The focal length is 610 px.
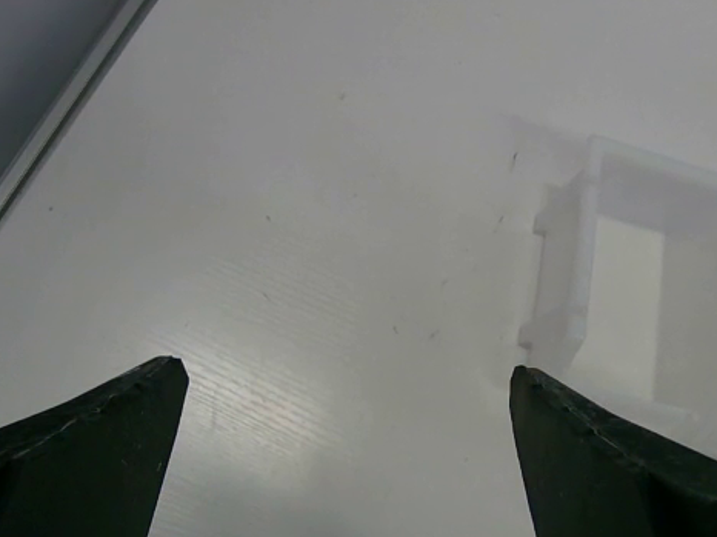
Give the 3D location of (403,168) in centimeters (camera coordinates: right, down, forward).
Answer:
(3.4, -7.3, 45.3)

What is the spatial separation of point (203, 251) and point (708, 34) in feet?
1.59

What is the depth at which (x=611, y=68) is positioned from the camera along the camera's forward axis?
51.7cm

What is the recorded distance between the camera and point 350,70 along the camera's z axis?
1.548 feet

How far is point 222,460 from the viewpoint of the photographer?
36.9 cm

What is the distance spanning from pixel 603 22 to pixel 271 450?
451 millimetres

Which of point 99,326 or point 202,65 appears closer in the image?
point 99,326

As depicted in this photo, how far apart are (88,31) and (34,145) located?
0.12m

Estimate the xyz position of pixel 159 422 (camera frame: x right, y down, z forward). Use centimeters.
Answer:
(-4.5, 3.5, 13.4)

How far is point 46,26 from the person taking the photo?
0.44 metres

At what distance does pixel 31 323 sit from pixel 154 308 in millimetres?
74

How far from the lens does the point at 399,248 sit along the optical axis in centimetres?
43.2

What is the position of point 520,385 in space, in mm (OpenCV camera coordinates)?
(37, 27, 136)

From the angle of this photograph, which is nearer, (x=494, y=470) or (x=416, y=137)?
(x=494, y=470)

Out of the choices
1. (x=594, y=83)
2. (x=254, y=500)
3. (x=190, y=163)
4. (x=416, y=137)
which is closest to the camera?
(x=254, y=500)

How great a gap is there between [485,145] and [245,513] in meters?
0.32

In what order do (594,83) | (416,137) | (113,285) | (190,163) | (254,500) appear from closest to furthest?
(254,500)
(113,285)
(190,163)
(416,137)
(594,83)

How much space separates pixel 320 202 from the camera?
433 millimetres

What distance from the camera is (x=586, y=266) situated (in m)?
0.37

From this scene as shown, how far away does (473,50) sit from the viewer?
497 mm

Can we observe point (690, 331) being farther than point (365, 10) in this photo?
No

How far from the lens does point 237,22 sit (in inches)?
18.47

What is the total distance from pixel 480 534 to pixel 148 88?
382 millimetres
